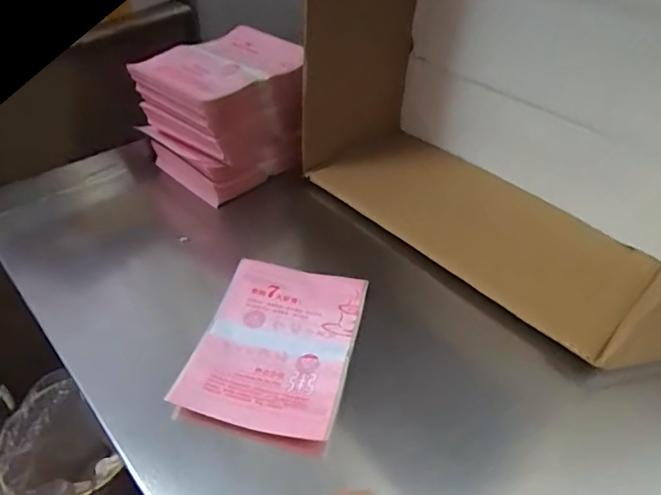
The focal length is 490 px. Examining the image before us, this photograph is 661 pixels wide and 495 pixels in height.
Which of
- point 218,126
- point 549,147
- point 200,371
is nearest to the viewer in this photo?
point 200,371

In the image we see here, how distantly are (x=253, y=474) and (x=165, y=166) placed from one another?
1.593 ft

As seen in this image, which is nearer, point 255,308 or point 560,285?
point 255,308

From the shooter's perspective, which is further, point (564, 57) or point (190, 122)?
point (564, 57)

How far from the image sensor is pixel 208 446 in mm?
748

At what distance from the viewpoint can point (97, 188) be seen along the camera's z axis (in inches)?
21.54

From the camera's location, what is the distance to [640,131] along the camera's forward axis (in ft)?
2.59

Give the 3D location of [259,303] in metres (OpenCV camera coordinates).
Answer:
(-0.064, 0.051, 0.439)

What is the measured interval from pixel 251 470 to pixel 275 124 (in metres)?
0.53

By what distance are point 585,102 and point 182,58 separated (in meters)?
0.60

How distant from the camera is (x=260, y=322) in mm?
426

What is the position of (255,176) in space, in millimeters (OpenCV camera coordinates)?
(-86, -81, 556)

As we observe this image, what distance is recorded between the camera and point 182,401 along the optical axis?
356mm

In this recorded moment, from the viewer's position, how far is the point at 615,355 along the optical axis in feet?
1.26

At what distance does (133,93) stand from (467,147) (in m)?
0.49

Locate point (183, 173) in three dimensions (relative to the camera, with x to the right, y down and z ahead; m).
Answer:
(-0.164, -0.083, 0.543)

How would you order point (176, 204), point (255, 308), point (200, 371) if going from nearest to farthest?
point (200, 371) < point (255, 308) < point (176, 204)

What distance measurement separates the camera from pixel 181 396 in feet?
1.17

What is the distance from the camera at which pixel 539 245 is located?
0.62 m

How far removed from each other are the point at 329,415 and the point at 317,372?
0.04 m

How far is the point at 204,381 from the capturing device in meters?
0.37

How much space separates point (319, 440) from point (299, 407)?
0.03 metres

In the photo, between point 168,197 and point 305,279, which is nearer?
point 305,279
